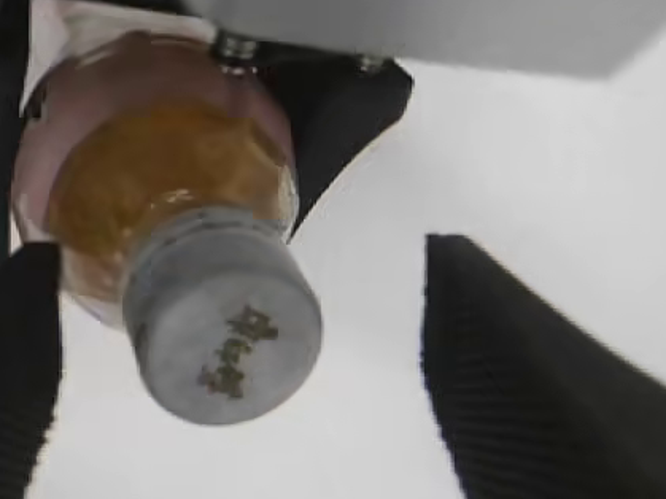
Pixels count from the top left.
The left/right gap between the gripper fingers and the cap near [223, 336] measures 0.004 m to the left.
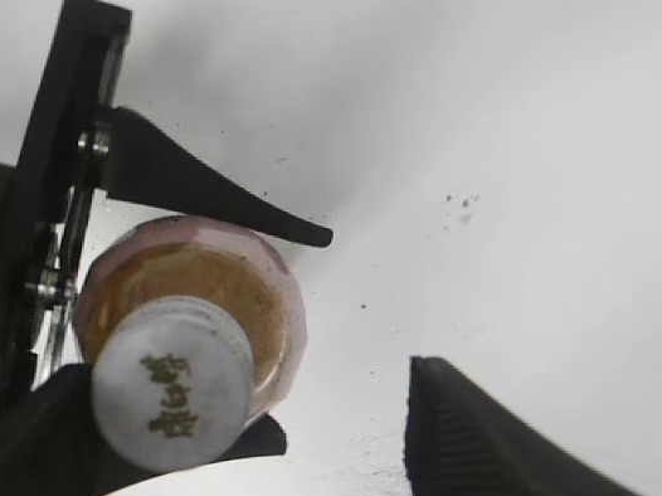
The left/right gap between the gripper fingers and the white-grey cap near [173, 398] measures 0.016 m to the left.
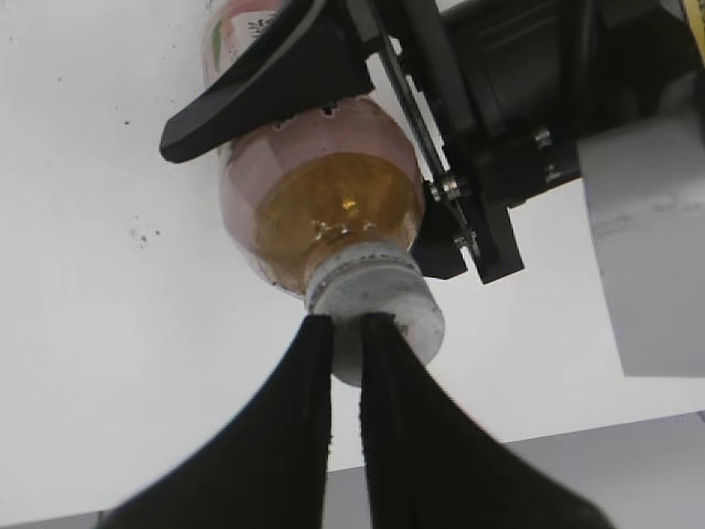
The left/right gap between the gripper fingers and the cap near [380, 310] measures 0.006 m to the right.
